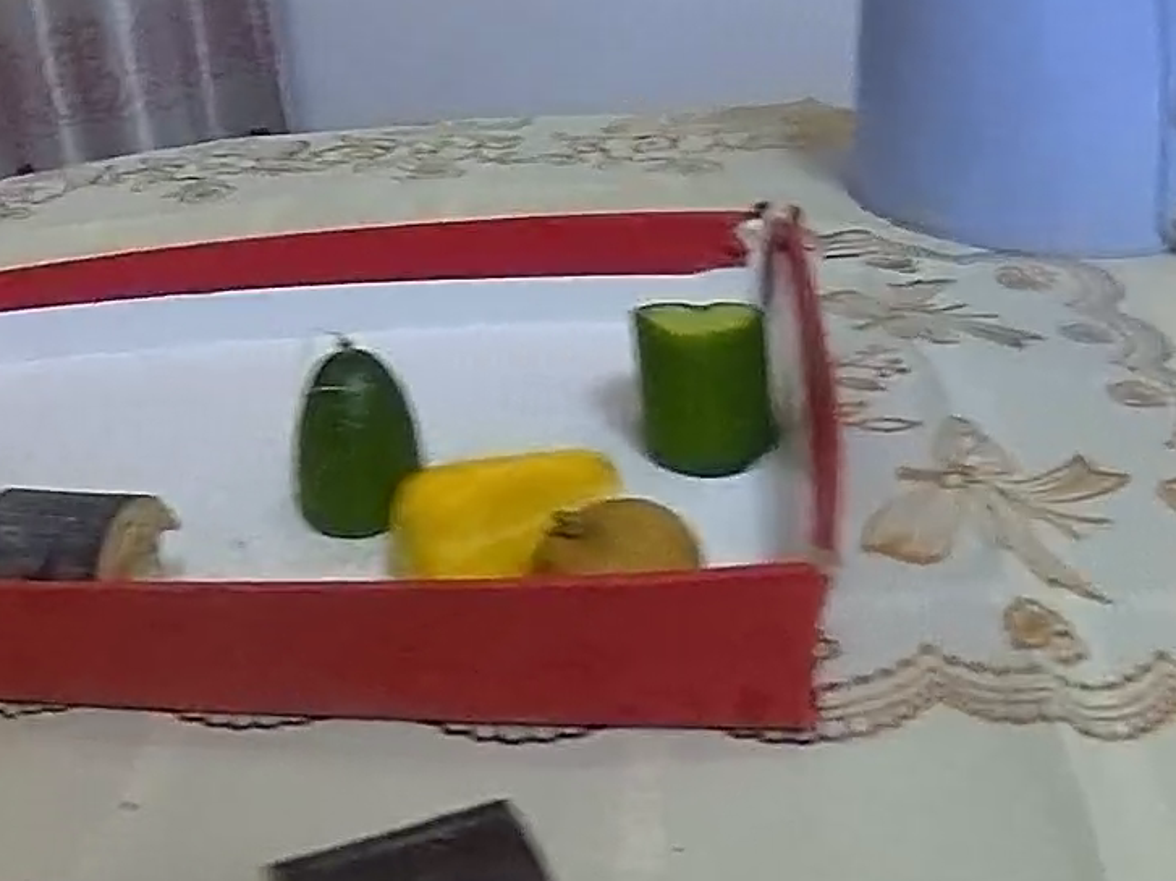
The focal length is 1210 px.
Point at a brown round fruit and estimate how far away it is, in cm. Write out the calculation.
Location: (615, 531)
Opposite edges: (542, 539), (691, 532)
Apparent size = √((691 - 542)² + (539 - 532)²) = 149 px
Actual size ≈ 2.8 cm
Distance = focal length × actual size / apparent size = 1210 × 2.8 / 149 = 22.7 cm
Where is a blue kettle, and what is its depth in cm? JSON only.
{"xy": [1037, 71], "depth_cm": 37.9}
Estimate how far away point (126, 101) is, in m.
1.264
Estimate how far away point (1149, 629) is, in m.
0.220
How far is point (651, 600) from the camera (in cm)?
19.6
